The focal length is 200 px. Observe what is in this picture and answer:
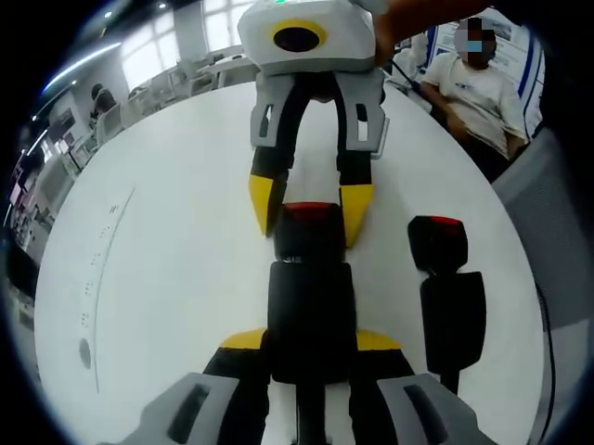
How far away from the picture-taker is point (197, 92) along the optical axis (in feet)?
4.521

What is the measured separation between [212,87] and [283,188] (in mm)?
2104

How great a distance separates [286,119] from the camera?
0.130 m

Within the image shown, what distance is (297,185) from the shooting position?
19.8cm

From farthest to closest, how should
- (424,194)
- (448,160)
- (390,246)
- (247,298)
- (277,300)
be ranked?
1. (448,160)
2. (424,194)
3. (390,246)
4. (247,298)
5. (277,300)

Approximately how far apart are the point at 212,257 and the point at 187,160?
0.583ft

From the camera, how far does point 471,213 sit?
180 millimetres

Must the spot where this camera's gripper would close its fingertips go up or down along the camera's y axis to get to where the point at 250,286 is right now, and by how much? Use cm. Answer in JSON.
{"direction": "up", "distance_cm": 2.1}

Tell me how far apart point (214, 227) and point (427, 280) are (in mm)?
195

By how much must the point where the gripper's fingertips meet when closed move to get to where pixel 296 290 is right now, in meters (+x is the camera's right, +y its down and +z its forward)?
(-0.009, -0.029, -0.008)

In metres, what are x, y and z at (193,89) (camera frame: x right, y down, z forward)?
(-1.156, -1.528, 1.335)

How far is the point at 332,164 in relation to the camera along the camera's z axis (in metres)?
0.215

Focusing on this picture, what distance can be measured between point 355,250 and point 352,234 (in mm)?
20

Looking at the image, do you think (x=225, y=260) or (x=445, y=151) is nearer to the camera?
(x=225, y=260)

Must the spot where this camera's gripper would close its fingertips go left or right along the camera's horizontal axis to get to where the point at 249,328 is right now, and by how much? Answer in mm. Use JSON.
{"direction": "left", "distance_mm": 45}

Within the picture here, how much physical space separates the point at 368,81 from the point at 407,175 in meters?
0.140

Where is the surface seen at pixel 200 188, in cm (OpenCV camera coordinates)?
(-12.3, -5.8, 20.2)

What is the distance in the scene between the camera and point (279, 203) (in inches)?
6.40

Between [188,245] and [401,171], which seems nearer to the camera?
[188,245]

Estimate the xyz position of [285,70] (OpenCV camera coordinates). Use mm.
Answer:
(-15, -120, 103)

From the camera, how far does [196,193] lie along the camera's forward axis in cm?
19.9

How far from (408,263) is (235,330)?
151 millimetres

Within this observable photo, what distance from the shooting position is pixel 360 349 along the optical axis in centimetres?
8.4

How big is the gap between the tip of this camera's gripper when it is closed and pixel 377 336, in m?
0.042

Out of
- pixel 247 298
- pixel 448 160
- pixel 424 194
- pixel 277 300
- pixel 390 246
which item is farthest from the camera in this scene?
pixel 448 160

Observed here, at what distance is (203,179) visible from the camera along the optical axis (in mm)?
210

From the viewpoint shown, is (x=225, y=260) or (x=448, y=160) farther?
(x=448, y=160)
